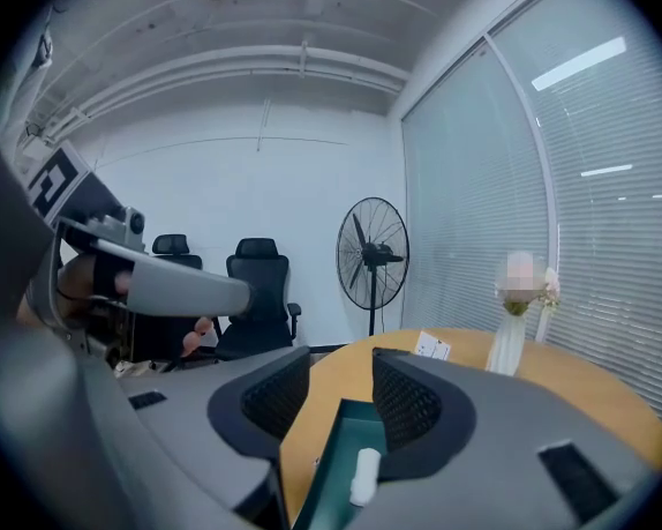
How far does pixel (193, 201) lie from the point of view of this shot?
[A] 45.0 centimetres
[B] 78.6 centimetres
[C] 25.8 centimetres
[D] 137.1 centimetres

D

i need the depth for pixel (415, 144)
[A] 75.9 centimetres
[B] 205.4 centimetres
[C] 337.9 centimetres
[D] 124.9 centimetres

D

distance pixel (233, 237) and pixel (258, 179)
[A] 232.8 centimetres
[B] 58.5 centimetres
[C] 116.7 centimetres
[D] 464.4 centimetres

B

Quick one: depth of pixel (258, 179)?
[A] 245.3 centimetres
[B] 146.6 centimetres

B

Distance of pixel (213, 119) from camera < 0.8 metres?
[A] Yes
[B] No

B

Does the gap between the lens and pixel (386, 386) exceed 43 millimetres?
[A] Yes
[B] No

A

